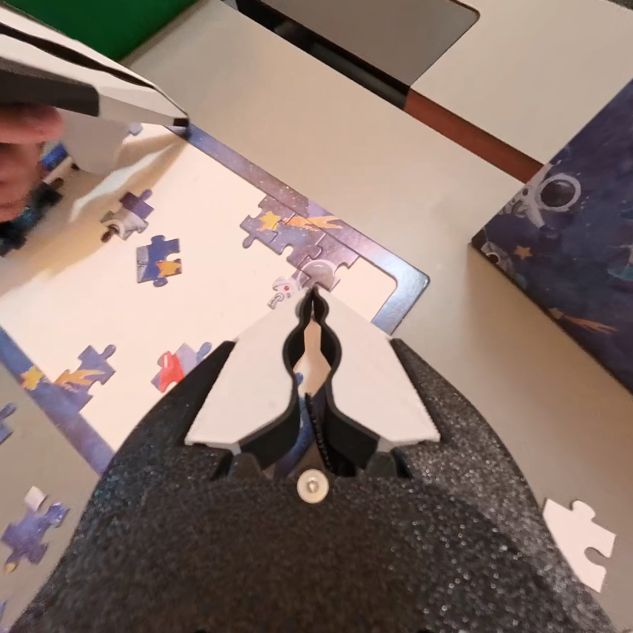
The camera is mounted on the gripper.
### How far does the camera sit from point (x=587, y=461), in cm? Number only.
13.8

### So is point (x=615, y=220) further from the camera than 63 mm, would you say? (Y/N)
Y

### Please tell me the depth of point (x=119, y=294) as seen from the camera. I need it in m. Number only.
0.183

